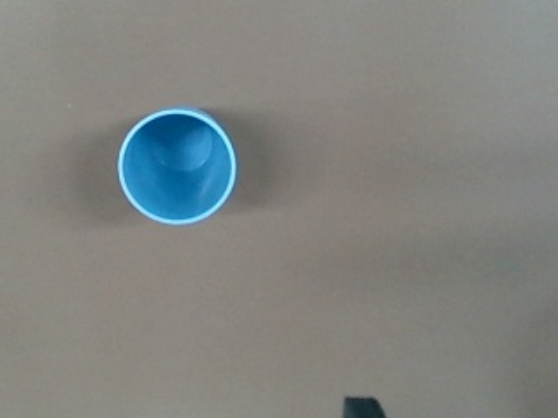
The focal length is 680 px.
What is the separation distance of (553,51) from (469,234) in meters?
0.161

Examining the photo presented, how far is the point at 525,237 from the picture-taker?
600mm

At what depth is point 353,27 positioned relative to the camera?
540mm

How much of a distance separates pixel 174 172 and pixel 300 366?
0.205 metres

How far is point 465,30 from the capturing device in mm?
550

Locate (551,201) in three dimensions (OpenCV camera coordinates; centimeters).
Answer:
(22.4, -0.8, 59.4)

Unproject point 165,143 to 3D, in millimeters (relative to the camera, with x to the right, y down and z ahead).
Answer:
(-92, -54, 544)

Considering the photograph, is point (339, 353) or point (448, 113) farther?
point (339, 353)

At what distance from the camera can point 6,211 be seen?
54.8cm

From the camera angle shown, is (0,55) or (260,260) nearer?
(0,55)

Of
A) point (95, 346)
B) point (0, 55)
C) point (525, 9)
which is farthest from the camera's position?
point (95, 346)

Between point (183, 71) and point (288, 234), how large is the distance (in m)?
0.162

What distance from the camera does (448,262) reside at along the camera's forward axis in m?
0.599

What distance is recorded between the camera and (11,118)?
52.9 centimetres

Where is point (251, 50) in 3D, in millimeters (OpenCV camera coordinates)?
(-22, -127, 536)

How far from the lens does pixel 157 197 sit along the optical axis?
487 mm

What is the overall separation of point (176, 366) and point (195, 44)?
0.911 ft

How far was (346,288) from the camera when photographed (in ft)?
1.956

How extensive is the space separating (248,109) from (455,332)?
265 mm

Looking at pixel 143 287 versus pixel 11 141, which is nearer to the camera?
pixel 11 141

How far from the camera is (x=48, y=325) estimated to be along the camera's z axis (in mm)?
578

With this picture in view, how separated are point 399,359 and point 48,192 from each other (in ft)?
1.099

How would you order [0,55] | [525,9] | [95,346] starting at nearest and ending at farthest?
[0,55] < [525,9] < [95,346]
